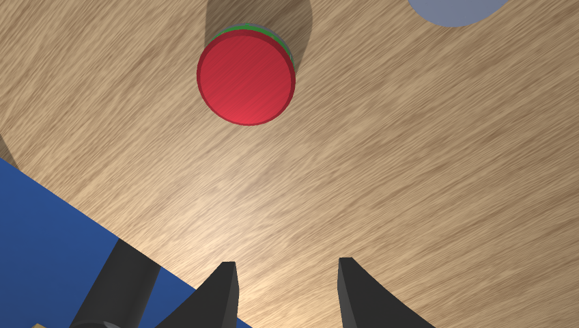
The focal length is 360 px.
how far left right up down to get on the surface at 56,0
190 mm to the left, 52 mm up
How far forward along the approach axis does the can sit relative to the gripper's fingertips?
about 216 mm
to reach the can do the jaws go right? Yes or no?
no
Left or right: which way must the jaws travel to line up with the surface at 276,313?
left
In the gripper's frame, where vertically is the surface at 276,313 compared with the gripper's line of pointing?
364 mm down
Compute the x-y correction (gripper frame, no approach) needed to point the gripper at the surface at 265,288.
25 mm to the left, 310 mm down
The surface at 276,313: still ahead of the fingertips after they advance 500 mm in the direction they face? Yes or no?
no
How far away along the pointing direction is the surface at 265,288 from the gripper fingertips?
about 252 mm
